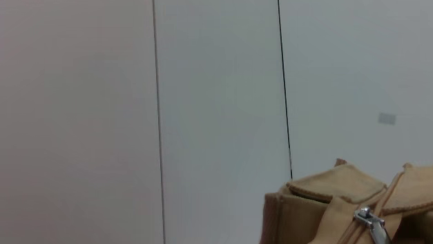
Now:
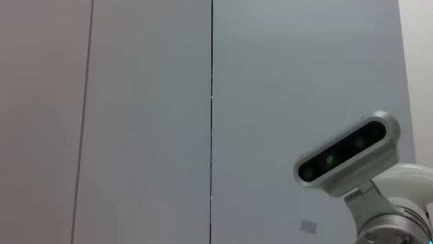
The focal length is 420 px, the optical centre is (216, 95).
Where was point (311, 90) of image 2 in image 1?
out of view
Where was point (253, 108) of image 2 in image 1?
[322, 8]
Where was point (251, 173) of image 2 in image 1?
[324, 74]
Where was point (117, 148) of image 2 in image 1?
[189, 53]
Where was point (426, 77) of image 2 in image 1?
out of view
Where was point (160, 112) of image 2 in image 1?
[227, 19]
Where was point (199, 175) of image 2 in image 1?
[272, 80]
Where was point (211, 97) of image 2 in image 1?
[278, 3]
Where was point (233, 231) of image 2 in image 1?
[310, 130]
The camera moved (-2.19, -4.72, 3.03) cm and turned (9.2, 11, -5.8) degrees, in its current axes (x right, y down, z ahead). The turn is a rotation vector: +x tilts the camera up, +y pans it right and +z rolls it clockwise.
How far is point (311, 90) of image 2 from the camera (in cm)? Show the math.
Same point in image 1: out of view, so can't triangulate
Depth ~ 86.7 cm
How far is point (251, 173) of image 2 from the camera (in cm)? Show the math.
Same point in image 1: (324, 74)
Lens distortion: small
With the camera's turn undone = (324, 74) rotated by (-9.2, -11, 5.8) degrees = (240, 148)
Disparity in y = 148 - 173 = -25 px
Pixels from centre = 148 - 95 = 53 px
Depth = (focal length * move down - pixels from centre * move ahead) / disparity = (420 * (-4.72) - 53 * 3.03) / (-25) = (-1982.4 - 160.59) / (-25) = -2142.99 / (-25) = 85.7 cm
